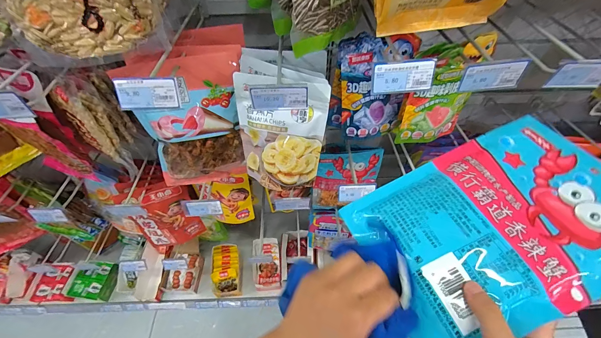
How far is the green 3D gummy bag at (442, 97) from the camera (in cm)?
50.0
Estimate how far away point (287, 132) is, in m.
0.464
